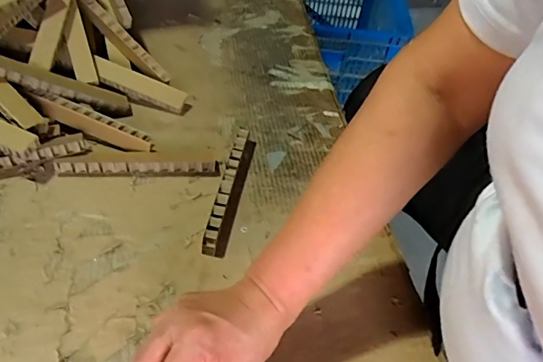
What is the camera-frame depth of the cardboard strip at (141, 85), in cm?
65.8
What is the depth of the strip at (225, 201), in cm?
55.6
